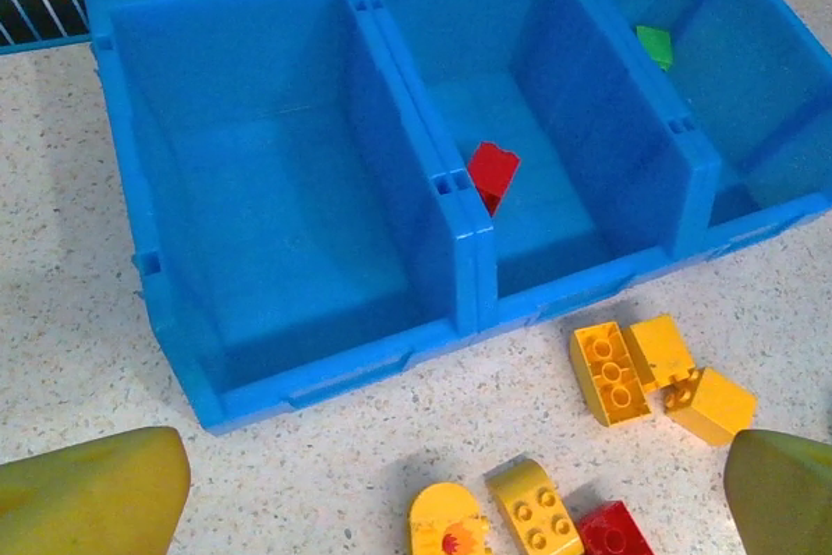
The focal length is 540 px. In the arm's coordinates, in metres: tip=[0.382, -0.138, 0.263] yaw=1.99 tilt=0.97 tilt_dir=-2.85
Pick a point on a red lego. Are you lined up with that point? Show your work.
Red lego: at (615, 543)
Spot straight below the gripper: (373, 516)
Gap right in the picture ≈ 0.138 m
Gap up in the picture ≈ -0.012 m
Picture right, in the arm's axes = (cos(yaw), sin(yaw)) = (cos(1.99), sin(1.99)) = (-0.407, 0.913)
Picture up, in the arm's axes = (-sin(yaw), cos(yaw)) = (-0.913, -0.407)
Move = gap right · picture right + gap up · picture up = 0.138 · (-0.407, 0.913) + (-0.012) · (-0.913, -0.407) = (-0.045, 0.131) m
New position = tip + move = (0.382, -0.138) + (-0.045, 0.131) = (0.337, -0.007) m
Distance to move = √((-0.045)² + 0.131²) = 0.139 m
Lined up (within 0.02 m)? 0.139 ≥ 0.02, so no
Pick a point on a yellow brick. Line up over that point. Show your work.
Yellow brick: at (707, 403)
Spot straight below the gripper: (373, 516)
Gap right in the picture ≈ 0.203 m
Gap up in the picture ≈ 0.067 m
Picture right, in the arm's axes = (cos(yaw), sin(yaw)) = (cos(1.99), sin(1.99)) = (-0.407, 0.913)
Picture up, in the arm's axes = (-sin(yaw), cos(yaw)) = (-0.913, -0.407)
Move = gap right · picture right + gap up · picture up = 0.203 · (-0.407, 0.913) + 0.067 · (-0.913, -0.407) = (-0.144, 0.158) m
New position = tip + move = (0.382, -0.138) + (-0.144, 0.158) = (0.238, 0.020) m
Distance to move = √((-0.144)² + 0.158²) = 0.214 m
Lined up before the move (within 0.02 m)? 0.214 ≥ 0.02, so no
